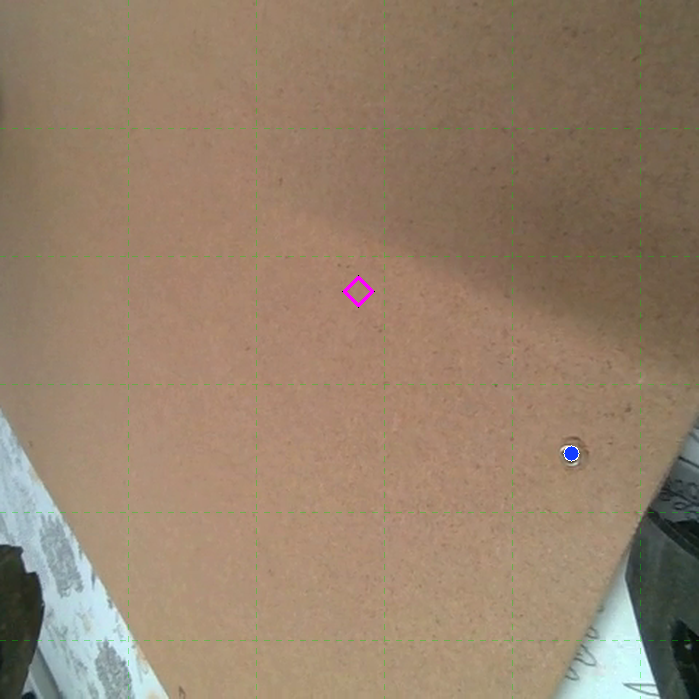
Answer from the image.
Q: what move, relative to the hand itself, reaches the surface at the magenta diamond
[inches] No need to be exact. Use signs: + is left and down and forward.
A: (0, -1, 2)
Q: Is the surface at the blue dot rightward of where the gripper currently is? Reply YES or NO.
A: YES.
